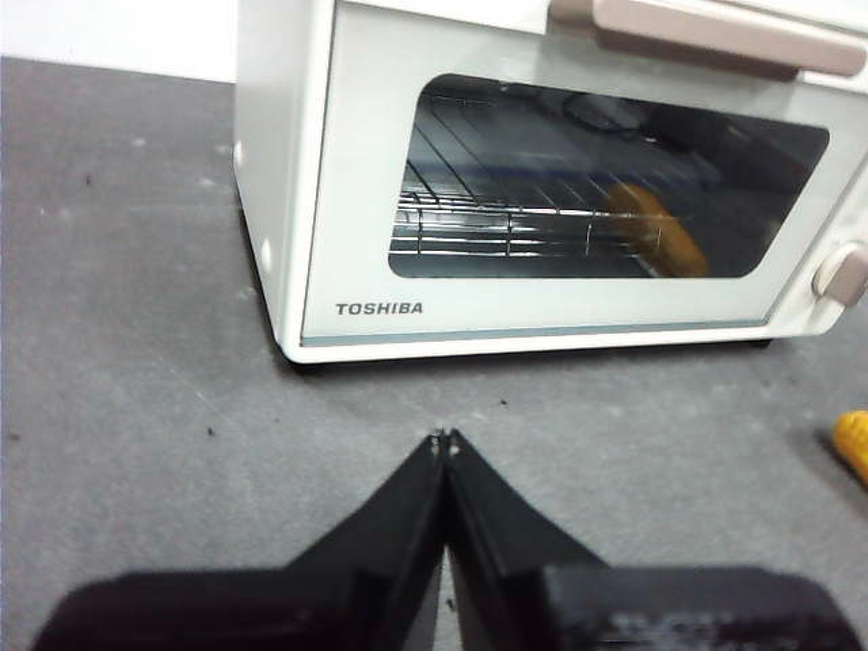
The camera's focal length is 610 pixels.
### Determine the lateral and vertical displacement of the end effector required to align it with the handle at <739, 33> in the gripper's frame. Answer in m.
You'd move 0.102 m right and 0.091 m up.

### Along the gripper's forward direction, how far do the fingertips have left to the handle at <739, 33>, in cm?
13.3 cm ahead.

